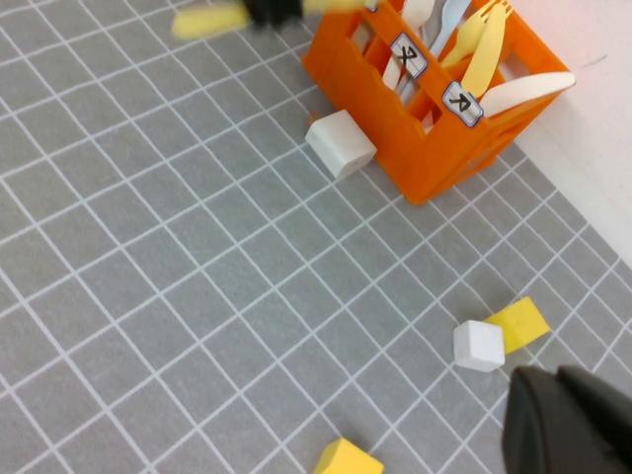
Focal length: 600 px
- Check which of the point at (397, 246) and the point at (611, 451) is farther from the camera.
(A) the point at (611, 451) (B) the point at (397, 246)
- B
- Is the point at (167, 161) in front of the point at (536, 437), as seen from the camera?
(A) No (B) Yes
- A
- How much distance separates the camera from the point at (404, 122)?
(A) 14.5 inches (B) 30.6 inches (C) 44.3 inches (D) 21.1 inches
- D
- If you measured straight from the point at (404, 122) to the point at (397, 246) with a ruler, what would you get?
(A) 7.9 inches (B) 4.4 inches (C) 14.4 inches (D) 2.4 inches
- B
